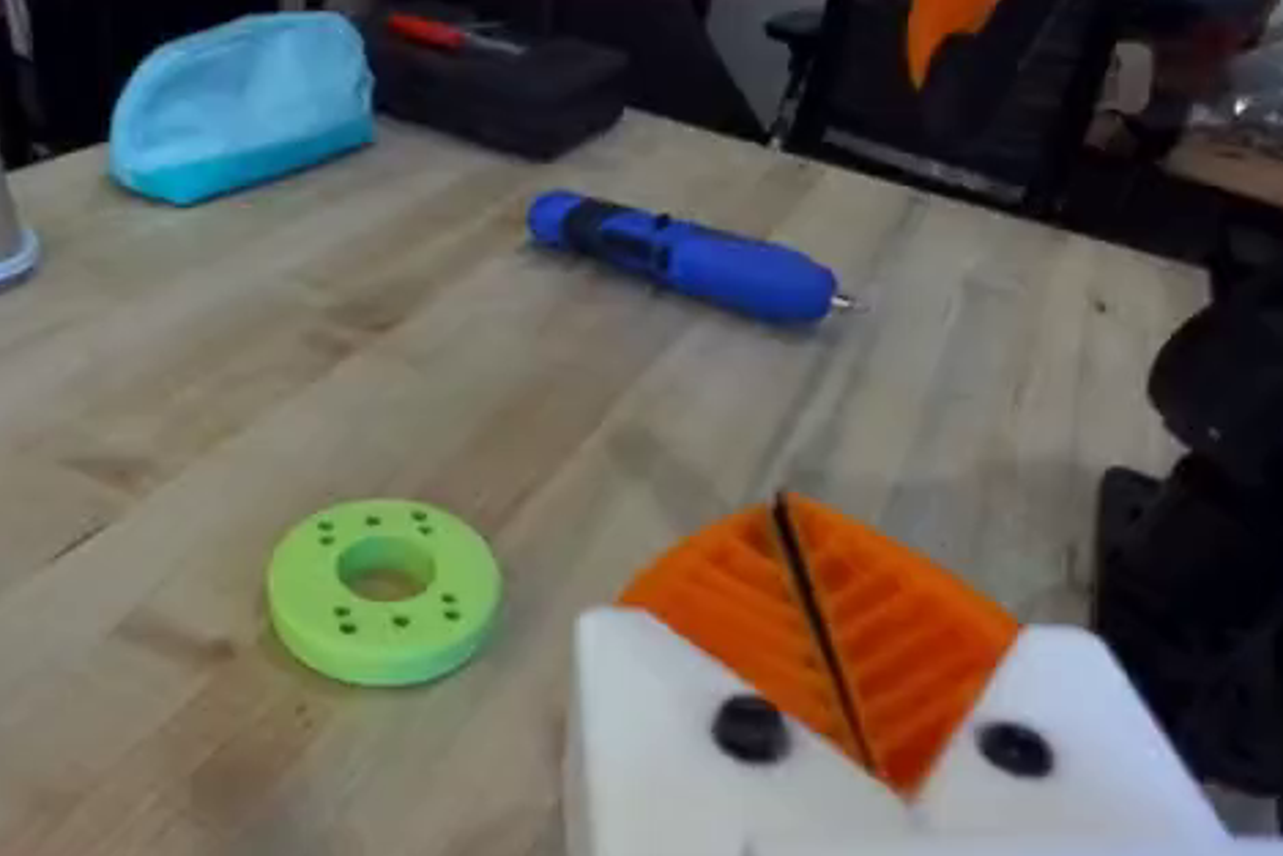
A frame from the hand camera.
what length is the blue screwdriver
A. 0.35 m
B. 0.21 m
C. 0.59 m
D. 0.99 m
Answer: B. 0.21 m
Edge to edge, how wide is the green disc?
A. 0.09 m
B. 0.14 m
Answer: A. 0.09 m
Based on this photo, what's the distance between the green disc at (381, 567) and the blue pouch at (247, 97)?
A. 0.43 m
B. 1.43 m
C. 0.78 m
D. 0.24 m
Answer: A. 0.43 m
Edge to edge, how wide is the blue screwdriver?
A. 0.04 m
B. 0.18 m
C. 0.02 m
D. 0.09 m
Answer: A. 0.04 m
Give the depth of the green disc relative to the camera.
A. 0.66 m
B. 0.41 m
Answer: B. 0.41 m
